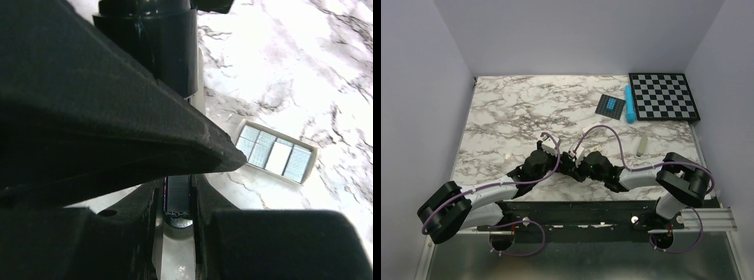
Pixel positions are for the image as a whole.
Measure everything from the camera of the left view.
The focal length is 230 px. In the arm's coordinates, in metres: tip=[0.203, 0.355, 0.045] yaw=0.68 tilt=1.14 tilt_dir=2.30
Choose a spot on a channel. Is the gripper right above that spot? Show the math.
Channel: pixel (178, 195)
Going straight down, the gripper lands at: (178, 171)
Error right in the image: about 0.004 m
Error up in the image: about -0.016 m
Image right, in the arm's axes = (cos(yaw), sin(yaw)) = (cos(0.68), sin(0.68)) = (0.778, 0.629)
Image up, in the arm's axes = (-sin(yaw), cos(yaw)) = (-0.629, 0.778)
Move = error right * image right + error up * image up = 0.004 * (0.778, 0.629) + (-0.016) * (-0.629, 0.778) = (0.013, -0.010) m
New position = tip + move = (0.203, 0.355) + (0.013, -0.010) = (0.216, 0.345) m
Distance to move = sqrt(0.013^2 + (-0.010)^2) = 0.016 m
Lined up (within 0.02 m)? 0.016 < 0.02, so yes
